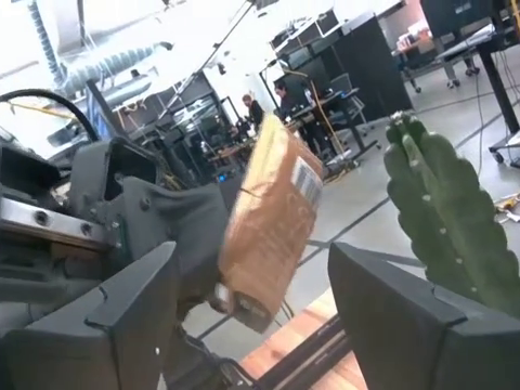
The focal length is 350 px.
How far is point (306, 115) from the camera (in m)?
5.056
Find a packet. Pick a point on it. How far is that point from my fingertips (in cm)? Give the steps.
Where the fingertips would meet: pixel (258, 256), depth ~ 10.9 cm
Packet: pixel (272, 211), depth ~ 13.1 cm
Ahead = object depth - fingertip depth = 13.1 - 10.9 = 2.2 cm
Right of the fingertips ~ 0.7 cm
Down from the fingertips ~ -1.3 cm
Distance = sqrt(ahead**2 + right**2 + down**2) = sqrt(2.2**2 + 0.7**2 + (-1.3)**2) = 2.6 cm
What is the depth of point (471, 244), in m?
0.287
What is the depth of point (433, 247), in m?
0.301
